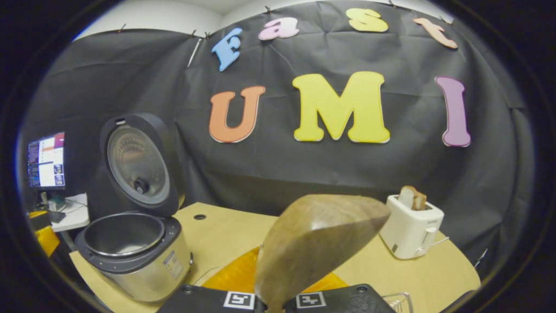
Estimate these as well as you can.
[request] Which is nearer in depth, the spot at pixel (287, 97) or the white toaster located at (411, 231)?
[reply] the white toaster located at (411, 231)
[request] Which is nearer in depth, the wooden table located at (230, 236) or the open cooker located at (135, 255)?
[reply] the open cooker
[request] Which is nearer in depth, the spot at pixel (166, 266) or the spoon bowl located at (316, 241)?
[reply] the spoon bowl located at (316, 241)
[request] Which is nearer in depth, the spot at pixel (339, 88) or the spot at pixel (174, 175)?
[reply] the spot at pixel (174, 175)
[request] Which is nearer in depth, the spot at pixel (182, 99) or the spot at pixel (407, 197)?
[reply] the spot at pixel (407, 197)
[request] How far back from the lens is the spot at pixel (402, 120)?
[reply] 19.8 inches
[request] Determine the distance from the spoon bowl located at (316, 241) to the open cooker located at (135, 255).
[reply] 11.7 inches
